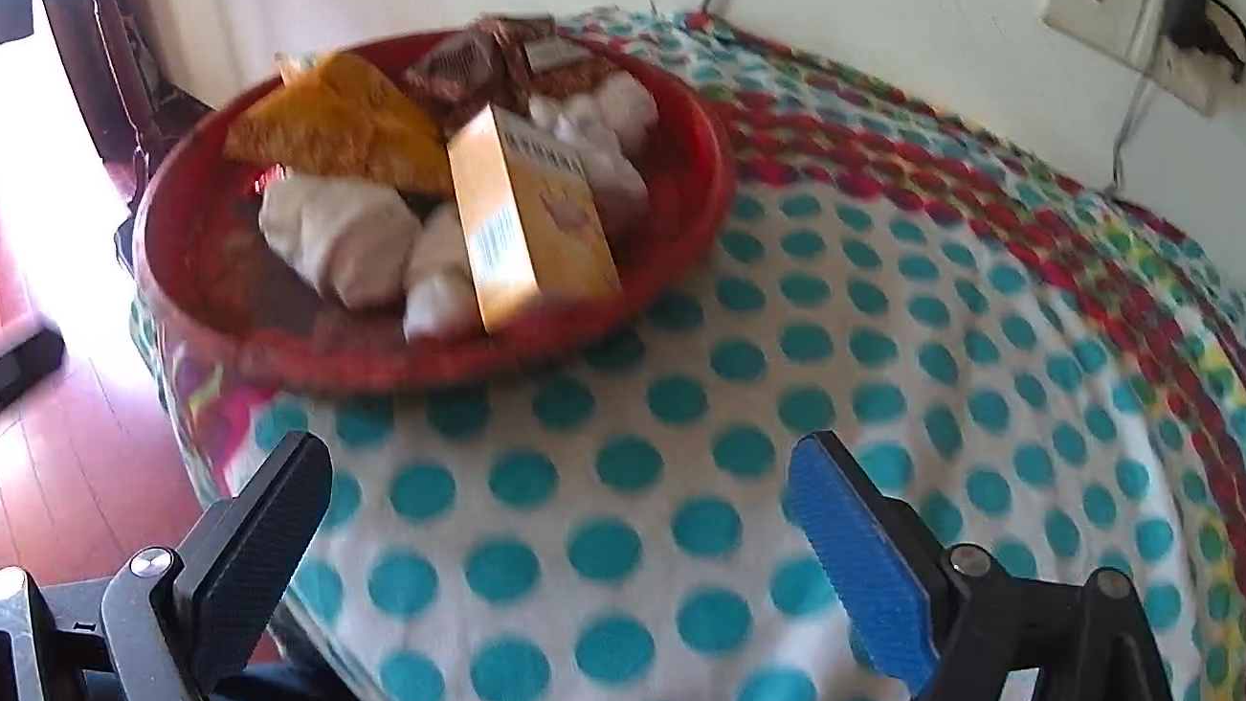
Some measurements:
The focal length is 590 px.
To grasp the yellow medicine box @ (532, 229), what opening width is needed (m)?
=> 0.054 m or so.
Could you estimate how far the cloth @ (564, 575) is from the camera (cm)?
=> I'd say 17.1 cm.
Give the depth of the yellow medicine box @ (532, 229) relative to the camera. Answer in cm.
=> Estimated at 20.6 cm.
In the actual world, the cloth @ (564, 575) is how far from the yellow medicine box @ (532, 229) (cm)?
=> They're about 11.7 cm apart.
